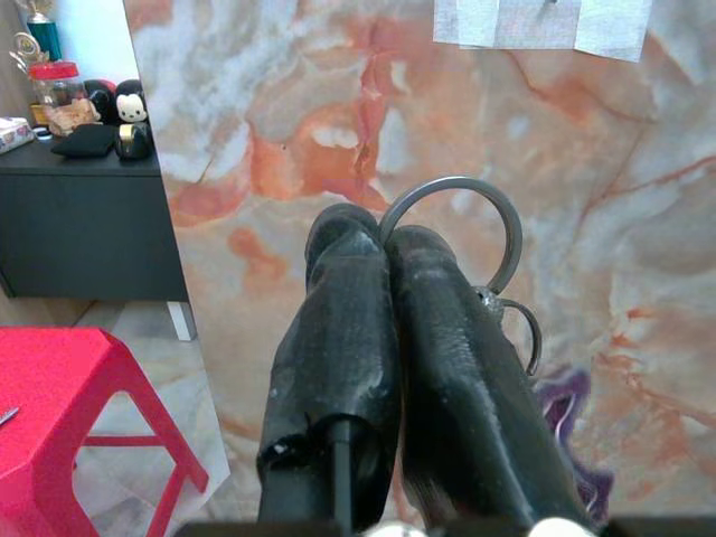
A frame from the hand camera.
**Question:** For this image, determine the depth of pixel (200, 149).
**Answer:** 24.9cm

**Question:** I'm checking: pixel (486, 239) further than 20cm from the camera?
**Answer:** yes

**Question:** How far is pixel (39, 488) from where the picture was taken?
**Answer:** 52.8cm

**Question:** How long would a straight line from pixel (486, 239) to pixel (200, 149) be?
**Answer:** 17.2cm

**Question:** the depth at pixel (220, 178)?
**Answer:** 25.7cm

